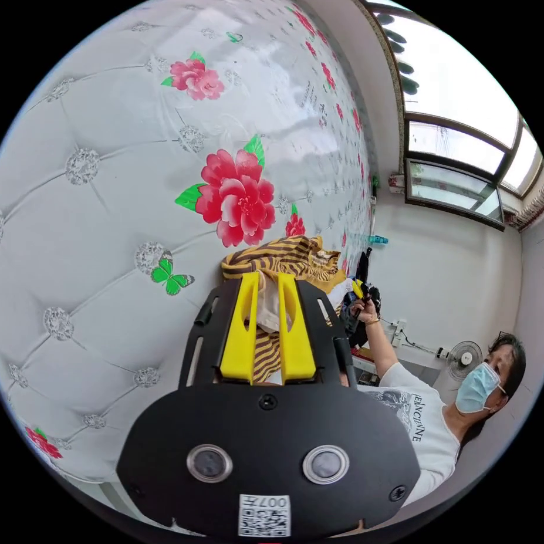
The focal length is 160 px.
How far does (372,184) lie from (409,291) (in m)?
1.254

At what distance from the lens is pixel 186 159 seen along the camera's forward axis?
0.423ft

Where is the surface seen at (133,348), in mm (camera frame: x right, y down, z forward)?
(-140, 76, 119)

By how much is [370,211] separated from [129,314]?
1898mm

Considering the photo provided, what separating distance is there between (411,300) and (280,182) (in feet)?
6.163

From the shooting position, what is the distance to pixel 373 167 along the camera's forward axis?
4.522ft

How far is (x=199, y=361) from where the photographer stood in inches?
2.44

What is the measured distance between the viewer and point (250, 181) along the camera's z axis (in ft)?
0.670

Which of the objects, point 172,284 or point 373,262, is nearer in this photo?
point 172,284

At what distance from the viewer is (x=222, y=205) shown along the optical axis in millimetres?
179

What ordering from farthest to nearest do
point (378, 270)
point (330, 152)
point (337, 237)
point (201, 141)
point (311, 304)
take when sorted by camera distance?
point (378, 270) → point (337, 237) → point (330, 152) → point (201, 141) → point (311, 304)

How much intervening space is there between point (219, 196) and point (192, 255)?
0.074 metres

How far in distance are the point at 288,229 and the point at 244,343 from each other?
0.856ft

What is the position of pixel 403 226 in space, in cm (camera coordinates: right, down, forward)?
(144.9, -50.1, 143.0)

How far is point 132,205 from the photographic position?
0.103 metres

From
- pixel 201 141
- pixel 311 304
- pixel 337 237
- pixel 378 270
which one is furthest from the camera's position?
pixel 378 270

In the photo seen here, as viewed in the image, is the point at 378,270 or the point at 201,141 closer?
the point at 201,141

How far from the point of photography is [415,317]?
1295 millimetres

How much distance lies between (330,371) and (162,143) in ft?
0.703

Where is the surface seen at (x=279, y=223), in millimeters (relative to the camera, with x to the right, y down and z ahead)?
(12, -83, 275)

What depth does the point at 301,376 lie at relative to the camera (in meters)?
0.060

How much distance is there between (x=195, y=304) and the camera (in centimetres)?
17.6

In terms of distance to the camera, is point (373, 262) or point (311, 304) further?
point (373, 262)
